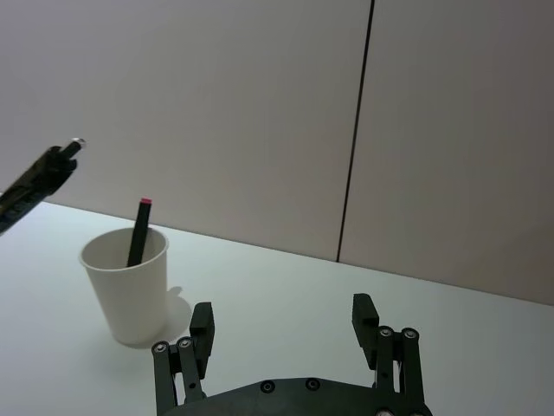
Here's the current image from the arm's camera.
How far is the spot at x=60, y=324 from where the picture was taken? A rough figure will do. about 42 cm
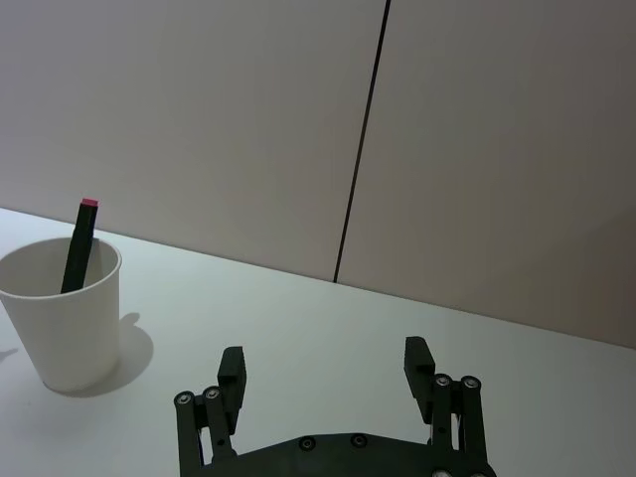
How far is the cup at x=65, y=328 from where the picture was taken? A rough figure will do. about 30 cm
